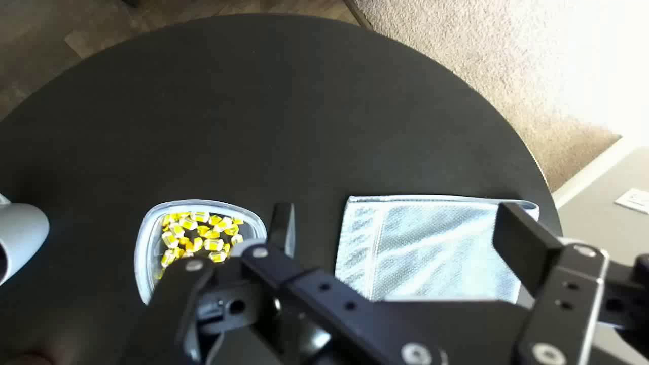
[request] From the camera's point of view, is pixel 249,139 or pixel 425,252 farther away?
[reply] pixel 425,252
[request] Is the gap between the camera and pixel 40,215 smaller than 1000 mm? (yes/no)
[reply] yes
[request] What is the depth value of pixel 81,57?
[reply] 1146 mm
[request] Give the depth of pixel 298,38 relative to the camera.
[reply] 515 mm
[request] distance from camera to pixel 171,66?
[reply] 500 mm
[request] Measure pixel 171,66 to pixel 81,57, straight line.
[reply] 878 mm
